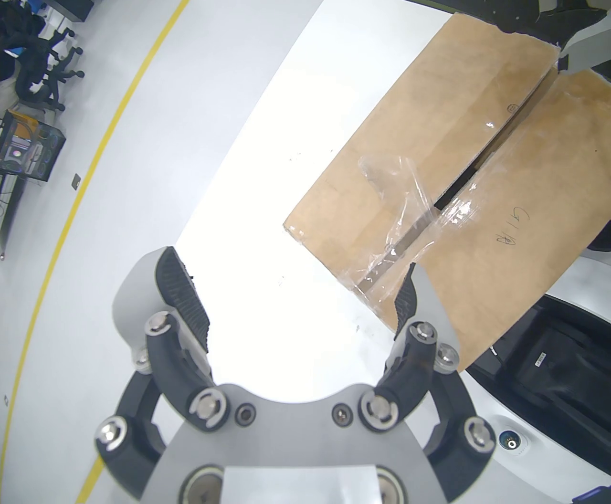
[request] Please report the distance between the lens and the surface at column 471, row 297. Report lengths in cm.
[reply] ~20.8 cm
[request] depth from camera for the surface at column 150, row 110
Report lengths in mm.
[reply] ~1518 mm
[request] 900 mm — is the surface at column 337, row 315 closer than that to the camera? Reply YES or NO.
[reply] YES
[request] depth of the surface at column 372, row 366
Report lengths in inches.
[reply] ~15.4 in
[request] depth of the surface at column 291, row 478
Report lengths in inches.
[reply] ~1.8 in
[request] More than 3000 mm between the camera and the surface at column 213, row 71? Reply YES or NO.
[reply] NO
